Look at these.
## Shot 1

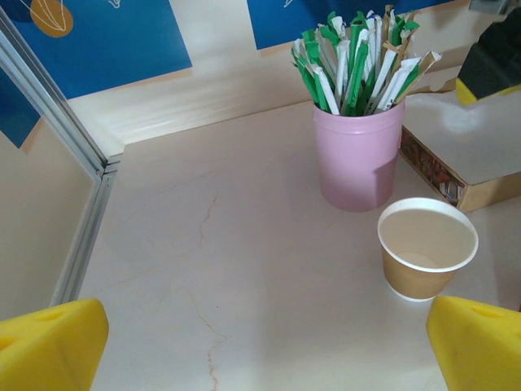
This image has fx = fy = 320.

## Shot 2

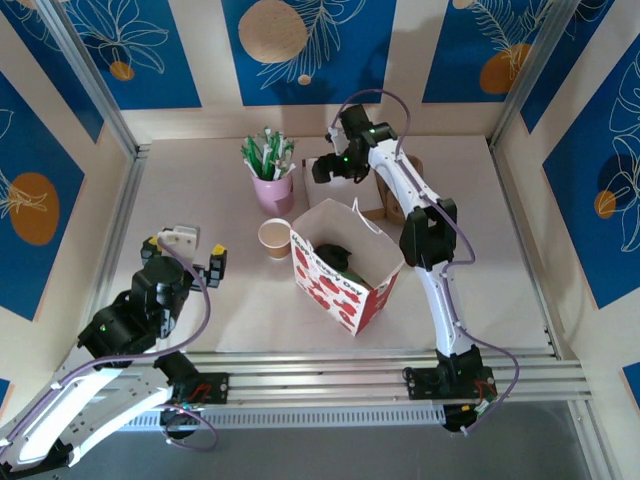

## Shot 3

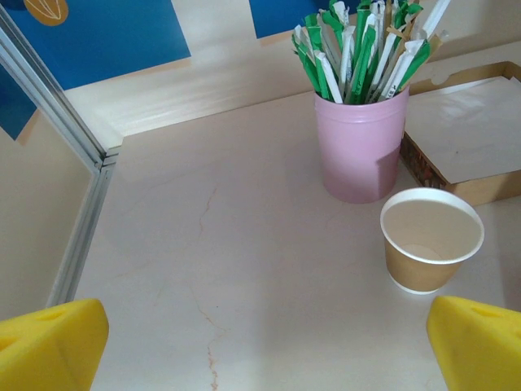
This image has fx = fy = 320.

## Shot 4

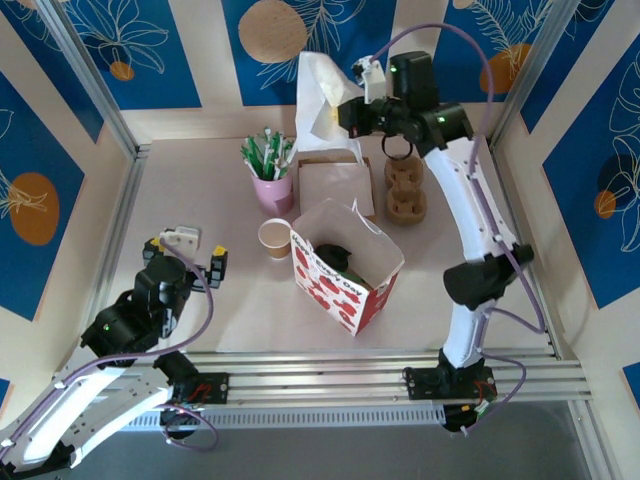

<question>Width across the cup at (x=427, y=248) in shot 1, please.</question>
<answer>It measures about 4.0 in.</answer>
